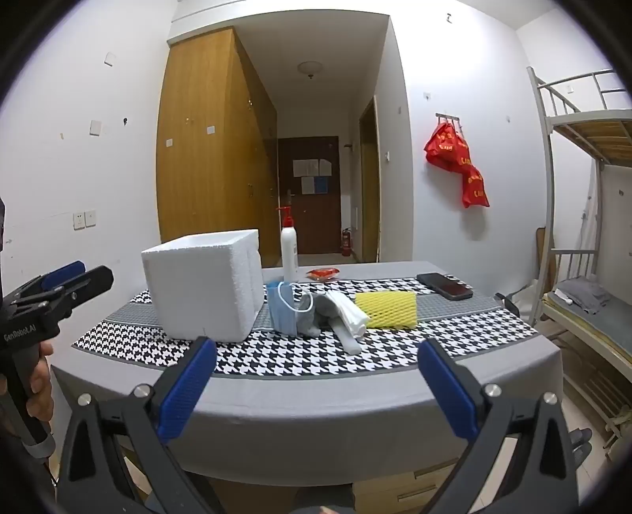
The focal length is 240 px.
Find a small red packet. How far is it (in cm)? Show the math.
Position in the image: (321, 273)
Edges: (306, 274), (337, 274)
Span in the image = 337 − 306 = 31 px
Physical span ≈ 8.7 cm
Distance from the camera = focal length × physical span ÷ span in the image = 240 × 8.7 ÷ 31 = 67.4 cm
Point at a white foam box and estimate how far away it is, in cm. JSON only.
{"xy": [205, 280], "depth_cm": 34.7}
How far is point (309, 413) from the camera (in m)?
0.232
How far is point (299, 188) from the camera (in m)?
3.953
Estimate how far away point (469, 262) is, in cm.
156.4
